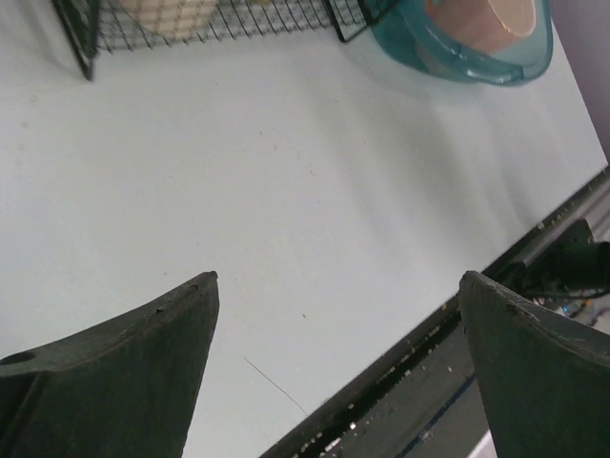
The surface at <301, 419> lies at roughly 34 centimetres from the camera.
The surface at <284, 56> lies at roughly 39 centimetres from the camera.
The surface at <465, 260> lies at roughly 46 centimetres from the camera.
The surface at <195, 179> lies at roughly 34 centimetres from the camera.
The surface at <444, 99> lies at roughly 49 centimetres from the camera.
